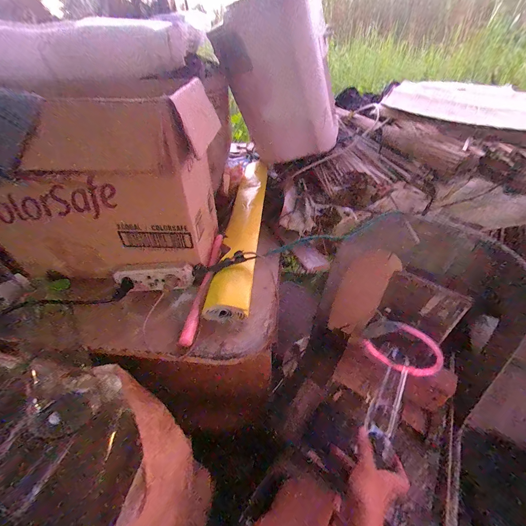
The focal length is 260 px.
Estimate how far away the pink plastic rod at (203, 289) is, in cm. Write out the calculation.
Edges: (221, 234), (183, 347)
Actual size ≈ 22.4 cm
Apparent size = √((221 − 183)² + (347 − 234)²) = 119 px
Depth = focal length × actual size / apparent size = 260 × 22.4 / 119 = 48.9 cm
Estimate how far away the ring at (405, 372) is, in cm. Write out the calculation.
Edges: (365, 333), (389, 445)
Actual size ≈ 22.5 cm
Apparent size = √((389 − 365)² + (445 − 333)²) = 115 px
Depth = focal length × actual size / apparent size = 260 × 22.5 / 115 = 50.9 cm
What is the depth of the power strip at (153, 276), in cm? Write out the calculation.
Edges: (113, 281), (193, 276)
Actual size ≈ 14.8 cm
Apparent size = √((193 − 113)² + (281 − 276)²) = 80 px
Depth = focal length × actual size / apparent size = 260 × 14.8 / 80 = 48.1 cm
